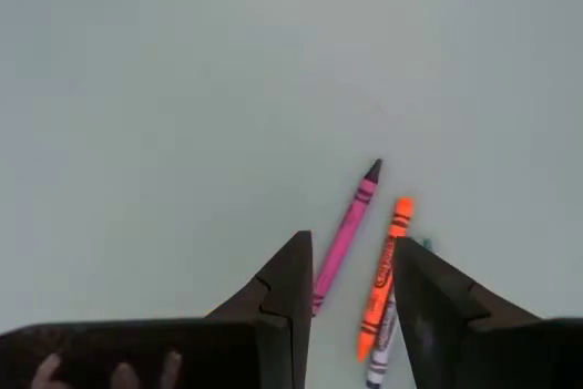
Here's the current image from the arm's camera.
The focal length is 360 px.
Prompt: How should I move, left or right, to get my gripper in line with the orange crayon at (403,205)?
Response: It's right for the orange crayon at (403,205).

Prompt: Determine if the purple crayon at (367,185) is positioned left of the end effector.
Response: nope

Prompt: Project the fingertip-to-purple crayon at (367,185) vector onto the approach axis: how long is it? I need it in centimeters.
Response: 8.6 centimeters forward.

